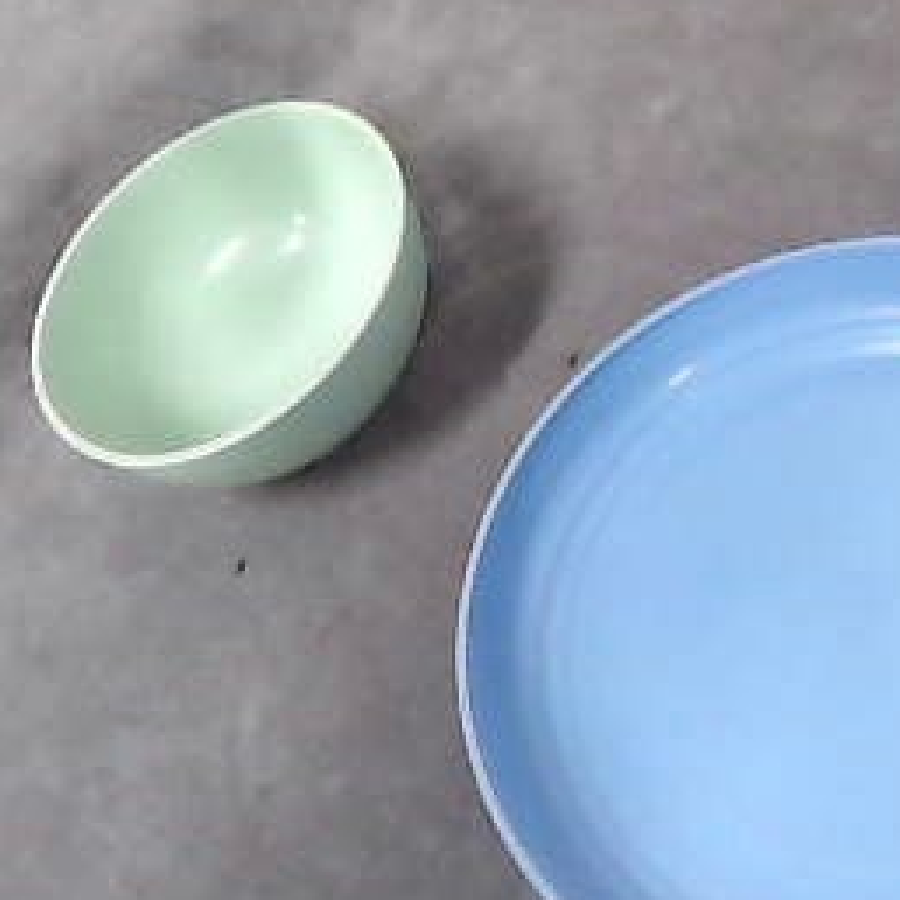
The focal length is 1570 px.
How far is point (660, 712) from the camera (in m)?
0.393
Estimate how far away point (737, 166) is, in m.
0.485
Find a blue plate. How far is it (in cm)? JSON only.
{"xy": [873, 460], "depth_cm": 40.5}
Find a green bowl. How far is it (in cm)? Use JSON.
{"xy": [229, 309], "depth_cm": 55.4}
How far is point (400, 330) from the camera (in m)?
0.476
